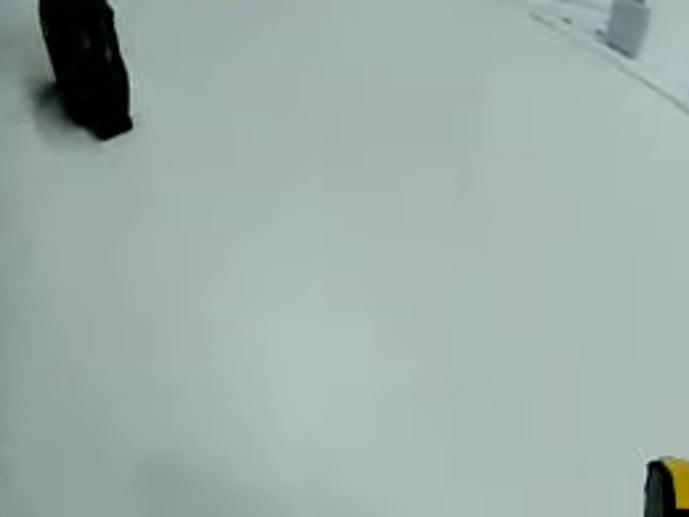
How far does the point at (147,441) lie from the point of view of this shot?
Roughly 0.206 metres.
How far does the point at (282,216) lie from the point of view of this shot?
Roughly 0.285 metres.
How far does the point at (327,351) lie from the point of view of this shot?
Roughly 0.238 metres.
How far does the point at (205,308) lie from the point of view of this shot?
Roughly 0.247 metres.
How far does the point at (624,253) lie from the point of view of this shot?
Roughly 0.278 metres.
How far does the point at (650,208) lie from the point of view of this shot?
Roughly 0.300 metres.
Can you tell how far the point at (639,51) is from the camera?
Roughly 0.417 metres.
